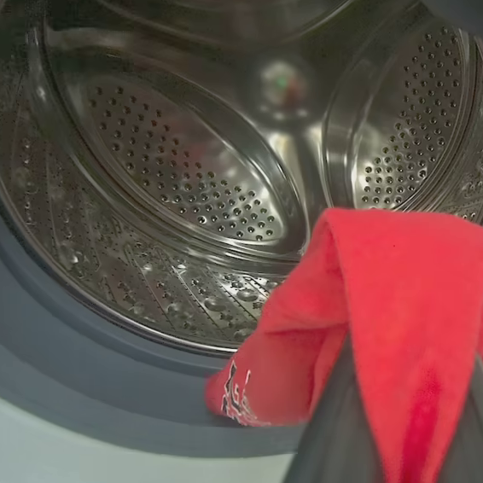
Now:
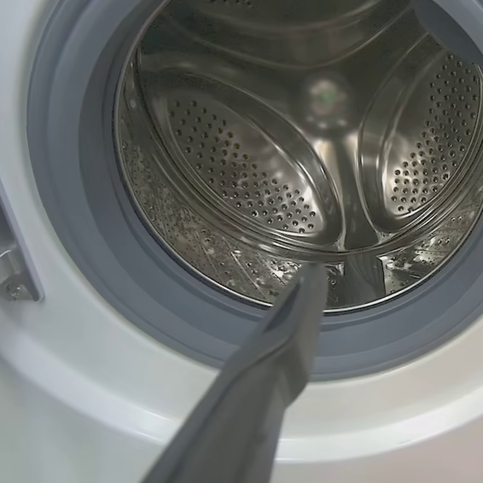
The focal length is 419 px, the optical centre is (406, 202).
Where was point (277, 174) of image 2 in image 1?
[228, 173]
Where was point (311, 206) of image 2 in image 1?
[269, 210]
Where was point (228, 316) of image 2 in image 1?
[154, 373]
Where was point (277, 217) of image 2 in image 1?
[229, 223]
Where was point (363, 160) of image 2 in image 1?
[328, 156]
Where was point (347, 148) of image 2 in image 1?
[309, 143]
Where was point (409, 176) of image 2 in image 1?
[382, 173]
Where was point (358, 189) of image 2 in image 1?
[324, 190]
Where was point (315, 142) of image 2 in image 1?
[270, 135]
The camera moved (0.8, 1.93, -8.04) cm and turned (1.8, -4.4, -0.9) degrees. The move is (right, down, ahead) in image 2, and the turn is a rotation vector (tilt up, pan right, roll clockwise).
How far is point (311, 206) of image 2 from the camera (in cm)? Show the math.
In image 1: (269, 210)
Lens distortion: small
Without the rotation = (269, 210) rotated by (-1.8, 4.4, 0.9) degrees = (303, 221)
Disparity in y = 221 - 206 = 15 px
Pixels from centre = 221 - 202 = 19 px
Depth = (focal length · move down - pixels from centre · move ahead) / disparity = (419 · 1.93 - 19 · (-8.04)) / 15 = (808.67 - (-152.76)) / 15 = 961.43 / 15 = 64.1 cm
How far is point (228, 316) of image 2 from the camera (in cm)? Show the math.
In image 1: (154, 373)
Lens distortion: small
Without the rotation = (154, 373) rotated by (-1.8, 4.4, 0.9) degrees = (190, 377)
Disparity in y = 377 - 316 = 61 px
Pixels from centre = 377 - 202 = 175 px
Depth = (focal length · move down - pixels from centre · move ahead) / disparity = (419 · 1.93 - 175 · (-8.04)) / 61 = (808.67 - (-1407)) / 61 = 2215.67 / 61 = 36.3 cm
